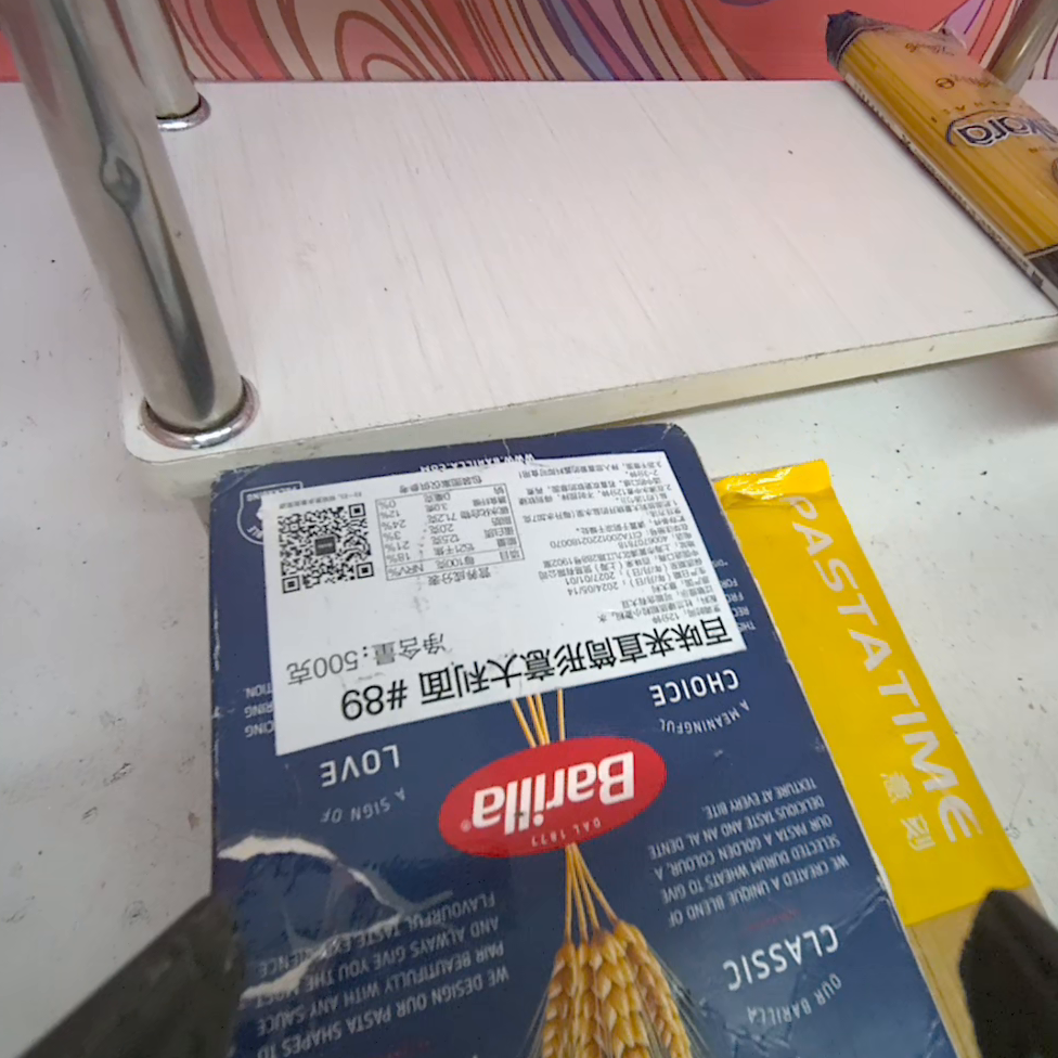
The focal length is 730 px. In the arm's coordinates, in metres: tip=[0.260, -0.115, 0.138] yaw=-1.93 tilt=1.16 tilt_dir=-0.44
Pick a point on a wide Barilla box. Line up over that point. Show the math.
Wide Barilla box: pixel (582, 971)
Going straight down, the gripper lands at: (542, 1009)
Error right in the image ≈ 0.008 m
Error up in the image ≈ 0.006 m
Image right, in the arm's axes = (cos(yaw), sin(yaw)) = (cos(-1.93), sin(-1.93)) = (-0.352, -0.936)
Image up, in the arm's axes = (-sin(yaw), cos(yaw)) = (0.936, -0.352)
Move = error right × image right + error up × image up = 0.008 × (-0.352, -0.936) + 0.006 × (0.936, -0.352) = (0.003, -0.010) m
Target = tip + move = (0.260, -0.115) + (0.003, -0.010) = (0.263, -0.125) m
Distance to move = √(0.003² + (-0.010)²) = 0.010 m
Lined up before the move (within 0.02 m)? 0.010 < 0.02, so yes
